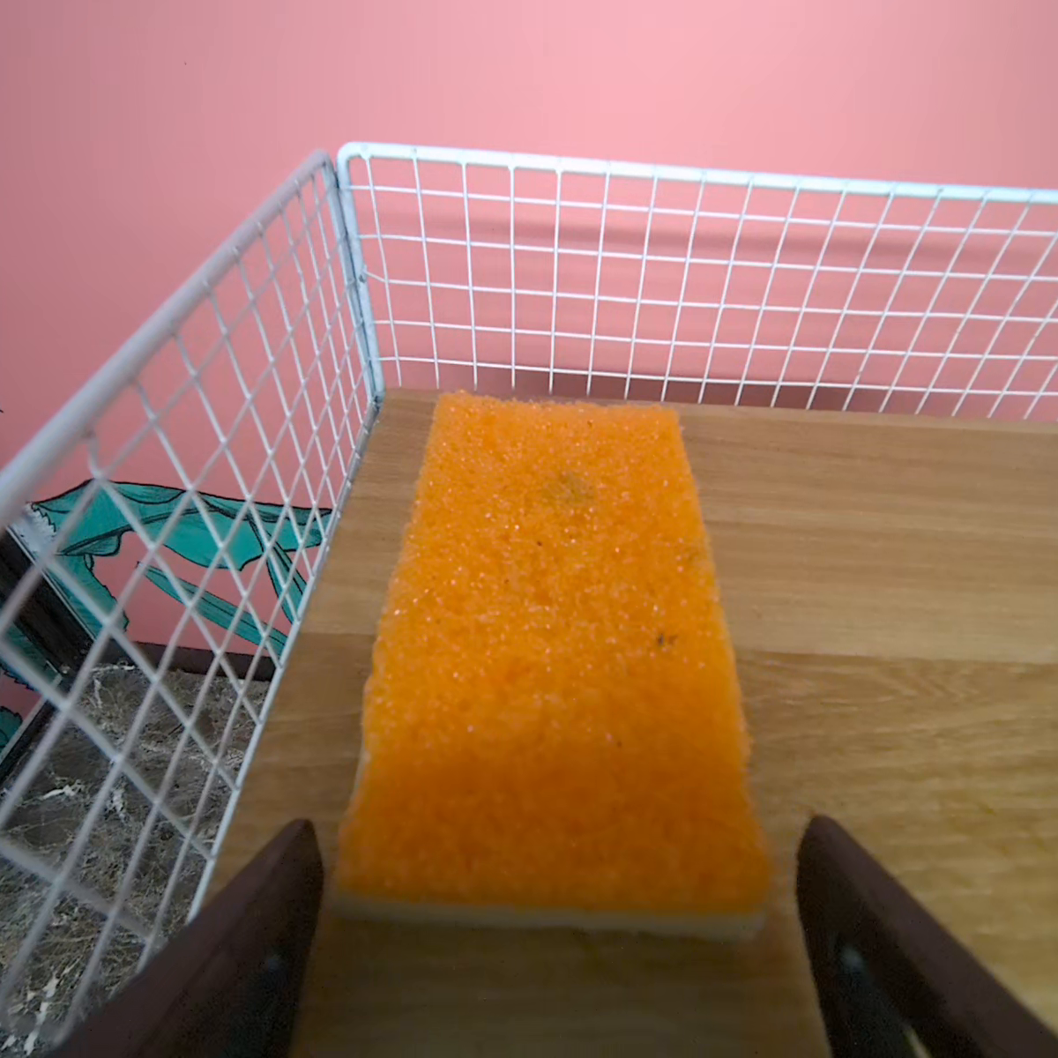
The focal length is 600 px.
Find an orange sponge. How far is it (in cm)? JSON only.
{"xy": [550, 642], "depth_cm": 11.1}
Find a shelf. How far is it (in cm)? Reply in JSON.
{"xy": [1009, 596], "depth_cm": 15.2}
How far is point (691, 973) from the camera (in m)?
0.093
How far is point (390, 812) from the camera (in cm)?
8.8
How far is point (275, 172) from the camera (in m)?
0.332
